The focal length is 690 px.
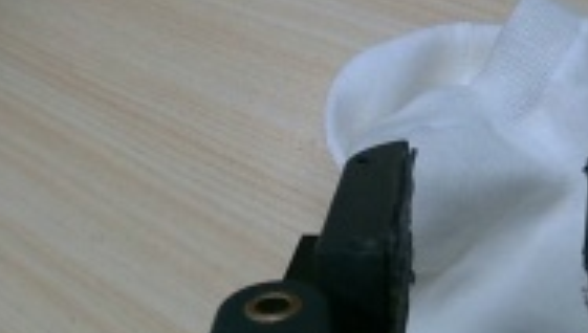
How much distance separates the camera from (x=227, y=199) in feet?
0.59

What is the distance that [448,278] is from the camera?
5.30 inches

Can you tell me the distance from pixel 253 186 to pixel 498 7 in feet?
0.28

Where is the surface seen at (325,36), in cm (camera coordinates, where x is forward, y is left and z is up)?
(20.4, -1.0, 3.9)

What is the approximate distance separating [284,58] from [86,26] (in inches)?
2.93

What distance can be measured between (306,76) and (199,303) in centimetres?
6.9

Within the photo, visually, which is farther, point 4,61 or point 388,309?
point 4,61

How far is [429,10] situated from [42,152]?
0.386 ft

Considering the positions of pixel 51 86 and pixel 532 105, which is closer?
pixel 532 105

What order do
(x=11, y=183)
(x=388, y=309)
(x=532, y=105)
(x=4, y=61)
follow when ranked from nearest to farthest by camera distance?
(x=388, y=309), (x=532, y=105), (x=11, y=183), (x=4, y=61)

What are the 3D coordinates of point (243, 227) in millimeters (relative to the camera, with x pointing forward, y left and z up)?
(175, 11, -15)

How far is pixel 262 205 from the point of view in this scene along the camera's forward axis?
17.7 centimetres

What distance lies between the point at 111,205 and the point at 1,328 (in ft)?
0.12

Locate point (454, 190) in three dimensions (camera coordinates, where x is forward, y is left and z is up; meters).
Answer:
(0.130, -0.031, -0.005)

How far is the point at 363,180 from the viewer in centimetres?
8.8

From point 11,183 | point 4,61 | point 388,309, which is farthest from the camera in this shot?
point 4,61

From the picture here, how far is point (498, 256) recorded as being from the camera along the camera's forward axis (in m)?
0.14

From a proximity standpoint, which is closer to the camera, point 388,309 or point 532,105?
point 388,309

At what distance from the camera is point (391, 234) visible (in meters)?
0.08

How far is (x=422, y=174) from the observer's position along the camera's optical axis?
0.13 meters

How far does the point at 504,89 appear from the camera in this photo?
0.485 feet

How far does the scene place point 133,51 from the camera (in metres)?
0.23

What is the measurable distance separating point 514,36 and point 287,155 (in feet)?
0.22
